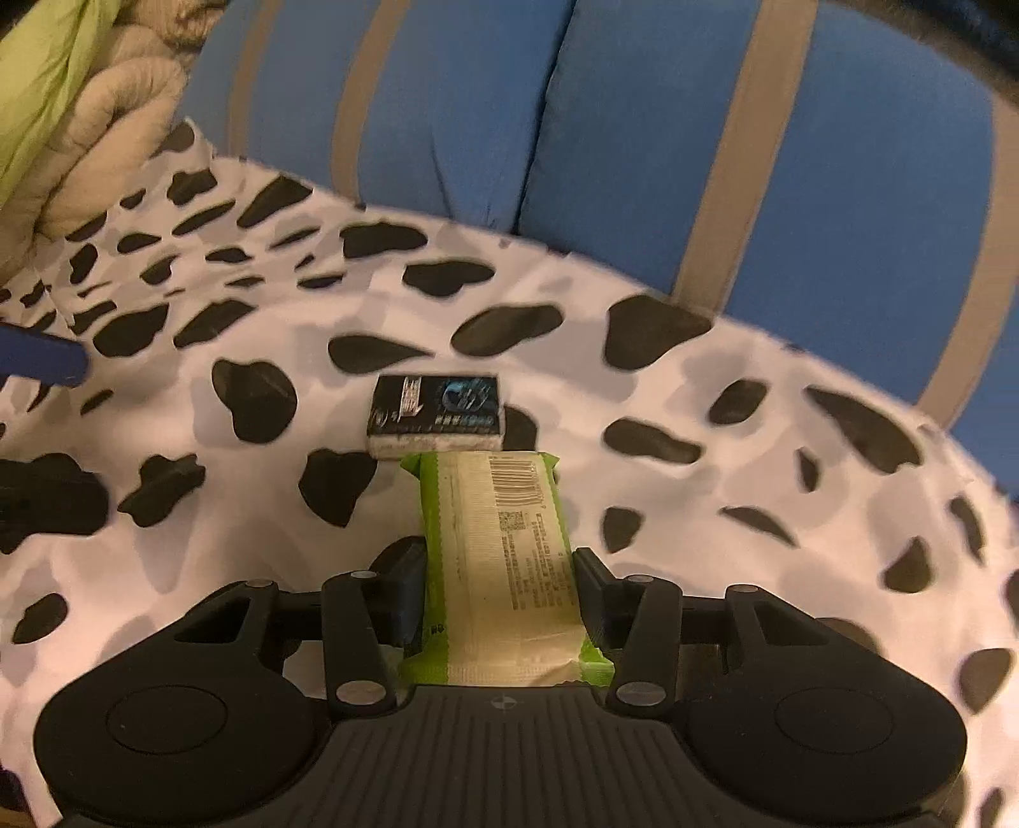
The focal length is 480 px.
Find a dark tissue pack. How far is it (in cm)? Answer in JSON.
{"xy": [437, 414], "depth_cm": 25.0}
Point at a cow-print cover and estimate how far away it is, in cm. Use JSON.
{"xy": [637, 446], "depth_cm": 27.8}
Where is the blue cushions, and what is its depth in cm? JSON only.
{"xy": [700, 159], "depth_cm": 28.8}
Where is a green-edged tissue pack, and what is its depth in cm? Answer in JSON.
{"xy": [502, 547], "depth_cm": 13.1}
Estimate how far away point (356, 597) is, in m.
0.086
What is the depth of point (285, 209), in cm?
46.6
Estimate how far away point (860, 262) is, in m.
0.252
